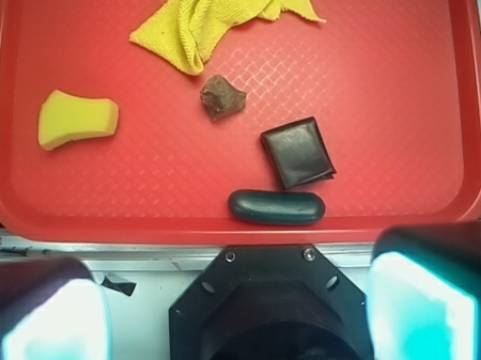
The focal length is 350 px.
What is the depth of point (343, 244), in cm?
27.6
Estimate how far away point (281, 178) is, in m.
0.264
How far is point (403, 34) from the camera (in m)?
0.289
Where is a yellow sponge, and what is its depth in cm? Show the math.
Pixel: (77, 118)
Edge pixels: (39, 120), (118, 120)
Size in pixels = 118 - 39 = 79 px
Physical size ~ 5.9 cm
Distance = focal length * physical size / size in pixels = 350 * 5.9 / 79 = 26.1 cm
